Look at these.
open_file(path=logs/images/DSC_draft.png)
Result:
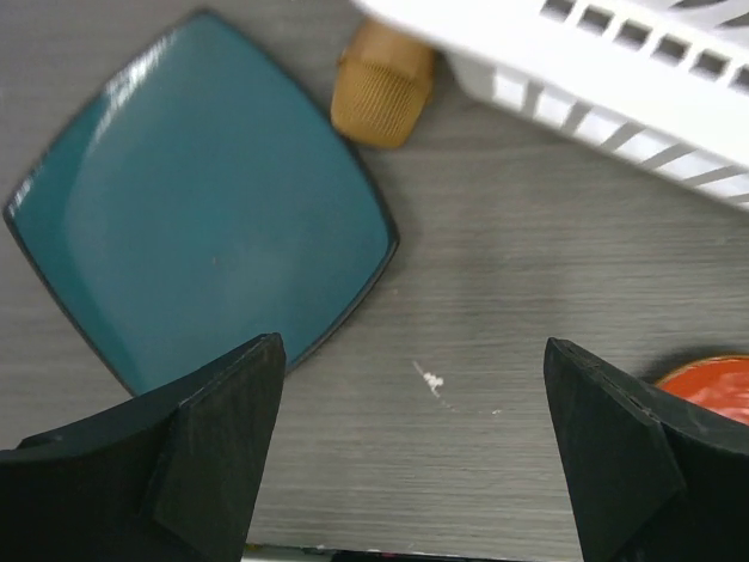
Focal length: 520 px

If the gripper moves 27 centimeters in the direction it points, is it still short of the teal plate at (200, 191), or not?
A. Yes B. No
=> B
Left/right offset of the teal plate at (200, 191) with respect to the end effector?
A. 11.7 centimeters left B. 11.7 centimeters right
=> A
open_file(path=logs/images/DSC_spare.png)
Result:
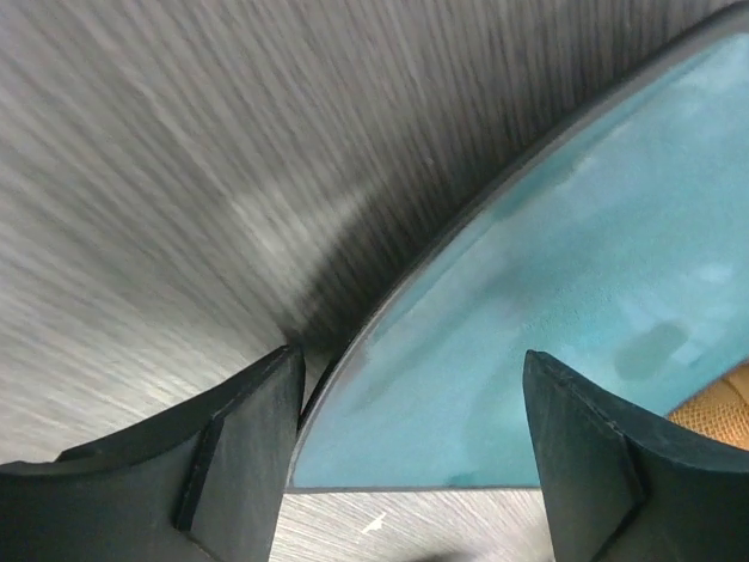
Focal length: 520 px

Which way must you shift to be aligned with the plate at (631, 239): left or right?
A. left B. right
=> B
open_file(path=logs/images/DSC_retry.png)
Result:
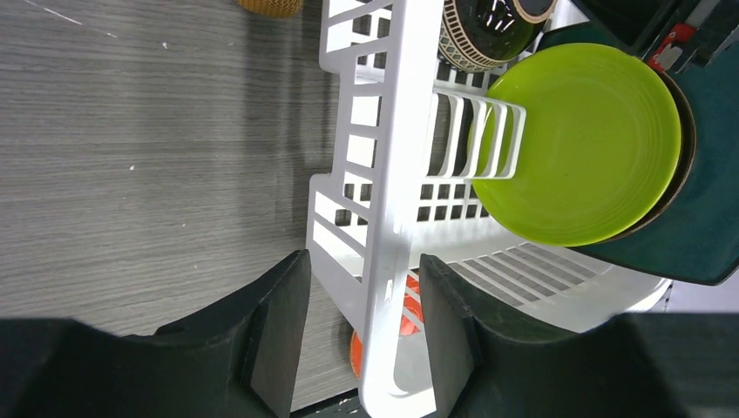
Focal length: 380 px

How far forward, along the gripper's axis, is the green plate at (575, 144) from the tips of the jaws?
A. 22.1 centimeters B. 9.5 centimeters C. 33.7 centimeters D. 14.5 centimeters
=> D
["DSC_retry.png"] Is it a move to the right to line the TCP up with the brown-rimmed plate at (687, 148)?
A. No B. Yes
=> B
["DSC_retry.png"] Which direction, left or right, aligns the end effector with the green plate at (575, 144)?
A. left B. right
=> B
